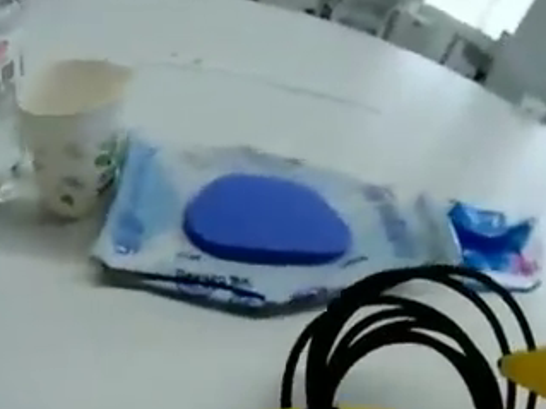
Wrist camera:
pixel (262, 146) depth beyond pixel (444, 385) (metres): 0.14
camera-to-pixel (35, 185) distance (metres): 0.22
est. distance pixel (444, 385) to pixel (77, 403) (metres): 0.21
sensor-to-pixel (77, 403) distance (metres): 0.13
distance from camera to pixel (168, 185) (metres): 0.24
